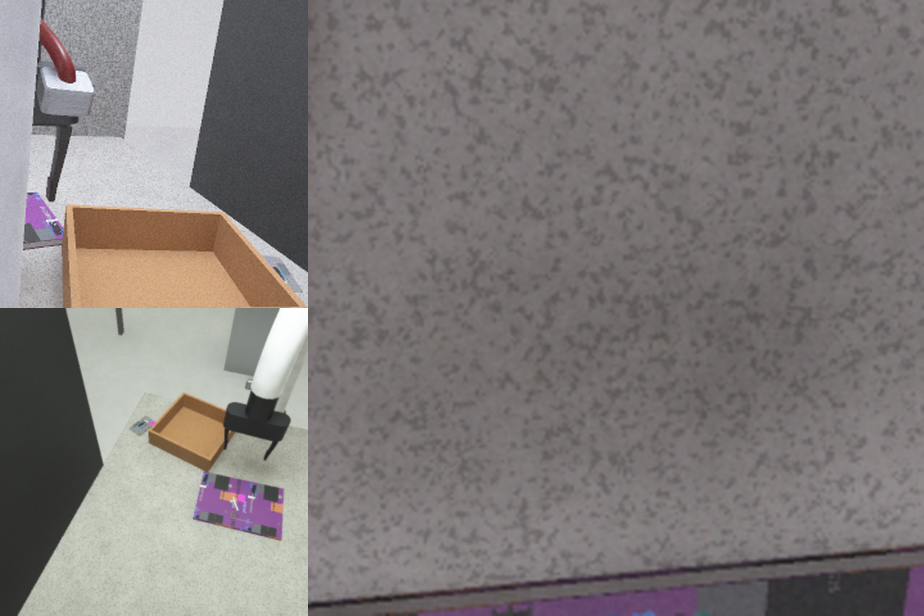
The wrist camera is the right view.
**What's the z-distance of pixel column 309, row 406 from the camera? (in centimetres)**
22.1 cm.

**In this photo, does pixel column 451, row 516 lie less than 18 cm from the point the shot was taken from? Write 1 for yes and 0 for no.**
0

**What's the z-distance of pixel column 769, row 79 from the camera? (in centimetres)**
22.9 cm.

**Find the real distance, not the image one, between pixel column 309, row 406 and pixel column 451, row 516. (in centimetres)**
5.3 cm.

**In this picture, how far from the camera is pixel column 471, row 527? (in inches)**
9.6 in.

